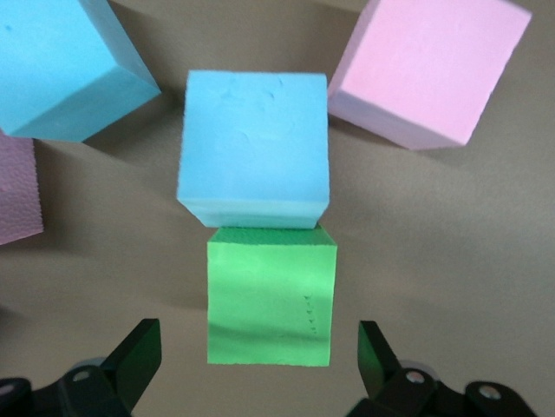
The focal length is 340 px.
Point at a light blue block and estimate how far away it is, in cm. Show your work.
Pixel: (255, 168)
Opposite edges: (182, 148), (327, 152)
Apparent span = √((327 - 182)² + (152 - 148)²) = 145 px
Physical span ≈ 5.9 cm
Depth = focal length · physical span / apparent span = 340 · 5.9 / 145 = 13.8 cm
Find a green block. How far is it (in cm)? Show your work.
Pixel: (270, 275)
Opposite edges: (208, 296), (332, 296)
Apparent span = 332 - 208 = 124 px
Physical span ≈ 5.4 cm
Depth = focal length · physical span / apparent span = 340 · 5.4 / 124 = 14.8 cm
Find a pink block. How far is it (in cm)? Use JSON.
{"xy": [422, 64], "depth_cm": 14.2}
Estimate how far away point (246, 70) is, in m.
0.199
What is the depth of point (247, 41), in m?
0.197
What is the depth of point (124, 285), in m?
0.218
